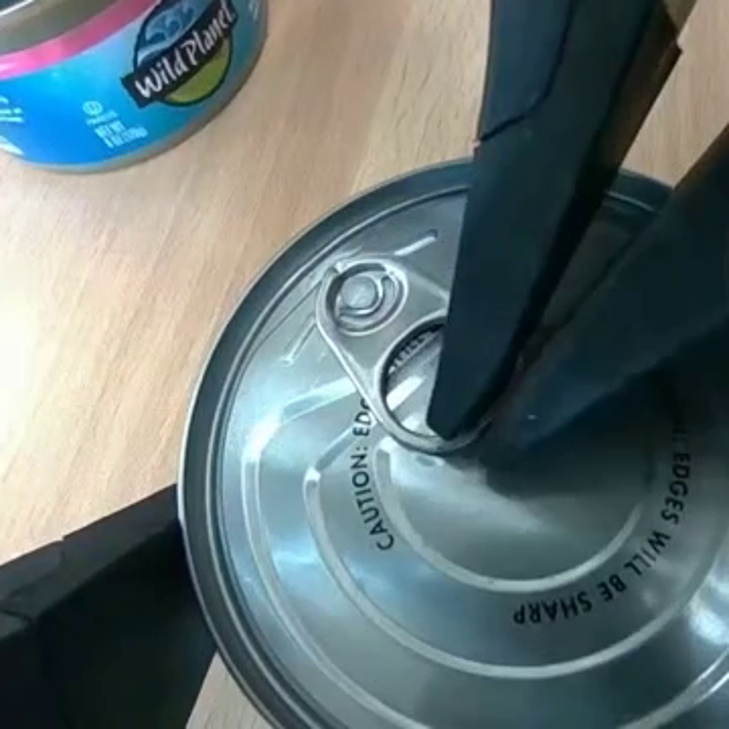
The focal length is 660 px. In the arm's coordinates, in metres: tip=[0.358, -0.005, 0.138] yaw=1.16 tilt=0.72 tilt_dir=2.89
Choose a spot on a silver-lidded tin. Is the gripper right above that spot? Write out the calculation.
Silver-lidded tin: at (529, 505)
Where the gripper would land: (511, 484)
Offset right in the image ≈ 0.004 m
Offset up in the image ≈ -0.009 m
Image right, in the arm's axes = (cos(yaw), sin(yaw)) = (cos(1.16), sin(1.16)) = (0.399, 0.917)
Image up, in the arm's axes = (-sin(yaw), cos(yaw)) = (-0.917, 0.399)
Move = offset right × image right + offset up × image up = 0.004 × (0.399, 0.917) + (-0.009) × (-0.917, 0.399) = (0.010, 0.000) m
Target = tip + move = (0.358, -0.005) + (0.010, 0.000) = (0.368, -0.005) m
Length of the move = √(0.010² + 0.000²) = 0.010 m
Lined up (within 0.02 m)? 0.010 < 0.02, so yes
